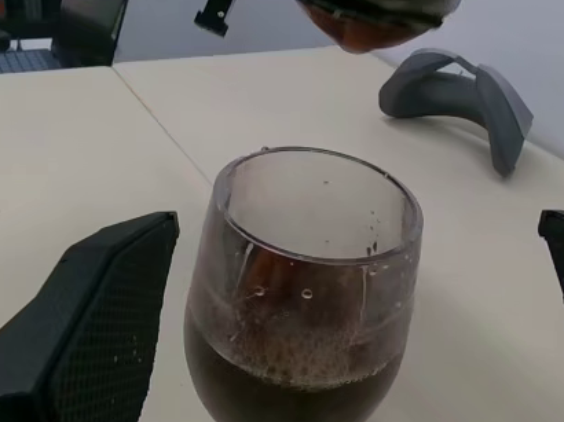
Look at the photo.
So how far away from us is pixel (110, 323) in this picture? Roughly 73 mm.
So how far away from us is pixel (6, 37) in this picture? Roughly 907 mm.
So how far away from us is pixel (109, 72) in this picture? Roughly 627 mm.
